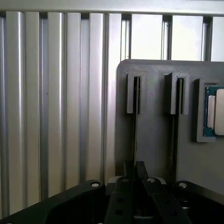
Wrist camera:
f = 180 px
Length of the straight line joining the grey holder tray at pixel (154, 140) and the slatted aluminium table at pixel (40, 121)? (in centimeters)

That's roughly 11.4 cm.

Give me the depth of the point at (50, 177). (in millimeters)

185 mm from the camera.

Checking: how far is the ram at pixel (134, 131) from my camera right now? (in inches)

The ram at pixel (134, 131) sits about 6.6 in away.

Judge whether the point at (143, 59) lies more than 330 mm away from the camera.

No

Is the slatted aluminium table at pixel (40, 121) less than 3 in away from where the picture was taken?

No

